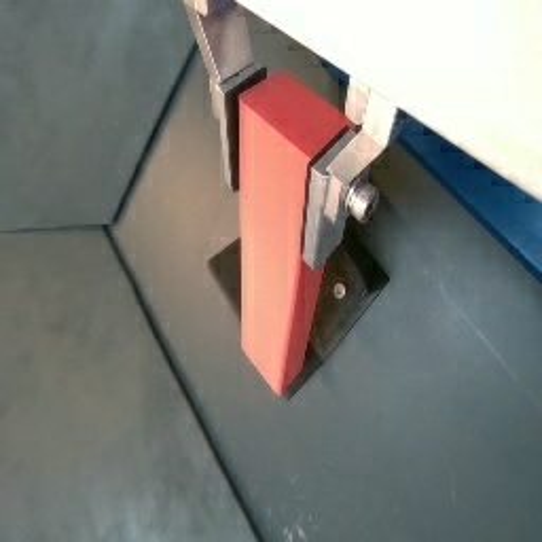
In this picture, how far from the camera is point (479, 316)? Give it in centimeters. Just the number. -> 23.2
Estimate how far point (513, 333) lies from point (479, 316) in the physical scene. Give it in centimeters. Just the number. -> 2.1
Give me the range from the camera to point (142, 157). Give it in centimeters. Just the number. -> 40.2
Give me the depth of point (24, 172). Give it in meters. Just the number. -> 0.397
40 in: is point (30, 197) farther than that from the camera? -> nope
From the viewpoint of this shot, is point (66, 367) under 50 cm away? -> yep
